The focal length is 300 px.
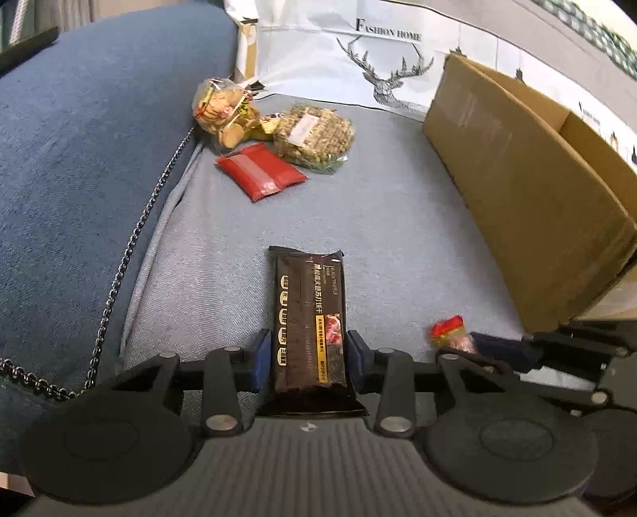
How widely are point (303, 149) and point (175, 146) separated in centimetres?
11.8

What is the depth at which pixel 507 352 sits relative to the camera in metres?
0.140

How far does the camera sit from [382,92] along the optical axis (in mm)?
465

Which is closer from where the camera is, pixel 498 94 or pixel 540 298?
pixel 540 298

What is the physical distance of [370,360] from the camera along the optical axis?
0.107m

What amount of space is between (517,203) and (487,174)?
54 millimetres

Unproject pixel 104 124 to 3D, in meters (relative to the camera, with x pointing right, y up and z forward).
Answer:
(-0.109, 0.075, 0.115)

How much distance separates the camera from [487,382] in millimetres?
73

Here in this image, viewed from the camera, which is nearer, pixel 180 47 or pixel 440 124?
pixel 180 47

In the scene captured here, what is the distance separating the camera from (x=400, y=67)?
1.488ft

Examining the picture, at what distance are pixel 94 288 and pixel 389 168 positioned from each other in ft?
0.958

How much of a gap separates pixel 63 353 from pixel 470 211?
1.134 feet

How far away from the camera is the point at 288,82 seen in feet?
1.465

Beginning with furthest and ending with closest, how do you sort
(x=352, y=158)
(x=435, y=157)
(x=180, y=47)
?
(x=435, y=157) → (x=352, y=158) → (x=180, y=47)

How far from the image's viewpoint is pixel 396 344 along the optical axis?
0.585 ft

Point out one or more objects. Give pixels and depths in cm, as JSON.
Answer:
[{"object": "grey fabric sofa seat", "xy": [358, 222], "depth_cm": 24.3}, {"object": "long dark-brown foil biscuit packet", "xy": [308, 318], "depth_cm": 15.1}]

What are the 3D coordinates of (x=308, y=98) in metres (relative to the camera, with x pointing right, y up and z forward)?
(-0.002, 0.258, 0.402)

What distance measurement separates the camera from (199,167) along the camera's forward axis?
0.263m
